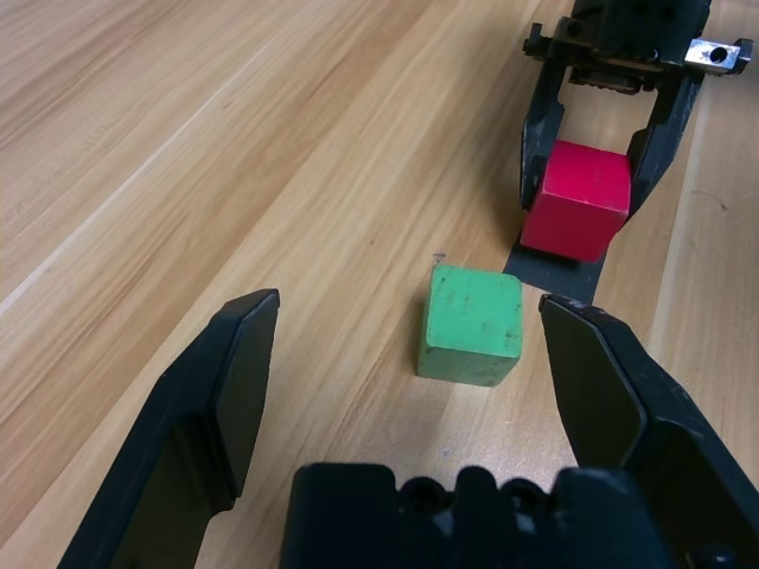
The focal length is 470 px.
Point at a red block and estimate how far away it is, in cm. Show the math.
Location: (579, 199)
Edges: (567, 257), (594, 149)
Size in pixels = √((594 − 567)² + (257 − 149)²) = 111 px
Real size ≈ 5.4 cm
Distance = focal length × real size / size in pixels = 470 × 5.4 / 111 = 22.9 cm
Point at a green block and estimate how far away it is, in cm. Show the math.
Location: (473, 324)
Edges: (463, 382), (482, 270)
Size in pixels = √((482 − 463)² + (382 − 270)²) = 114 px
Real size ≈ 5.2 cm
Distance = focal length × real size / size in pixels = 470 × 5.2 / 114 = 21.4 cm
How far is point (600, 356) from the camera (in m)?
0.09
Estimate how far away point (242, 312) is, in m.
0.10
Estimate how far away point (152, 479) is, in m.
0.07
